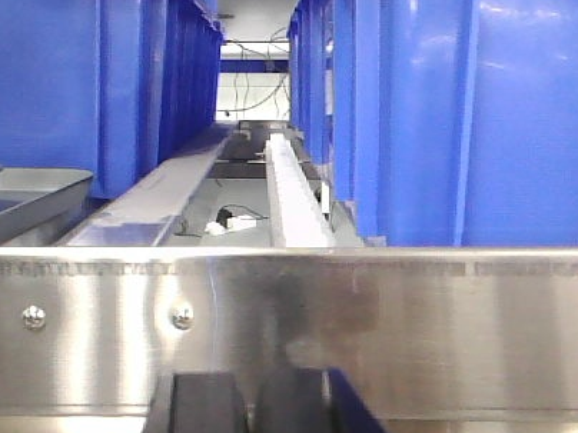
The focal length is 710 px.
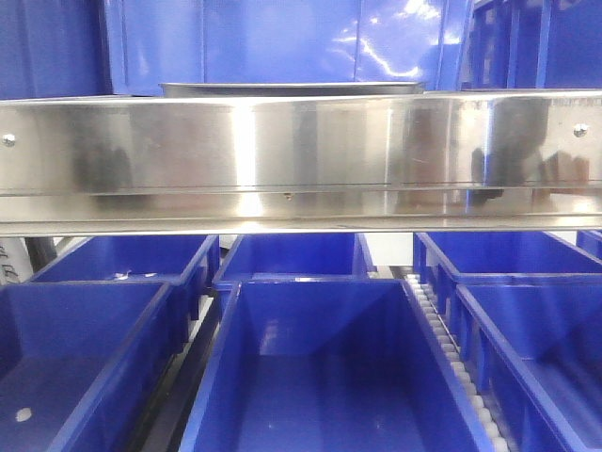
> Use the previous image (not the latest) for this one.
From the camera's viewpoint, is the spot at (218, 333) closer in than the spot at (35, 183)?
yep
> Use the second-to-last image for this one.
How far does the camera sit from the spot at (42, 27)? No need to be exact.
49 cm
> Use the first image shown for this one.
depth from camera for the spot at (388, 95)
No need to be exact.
29 cm
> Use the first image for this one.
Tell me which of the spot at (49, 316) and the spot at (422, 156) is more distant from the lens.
the spot at (422, 156)
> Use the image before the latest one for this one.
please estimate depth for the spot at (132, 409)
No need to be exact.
27 cm
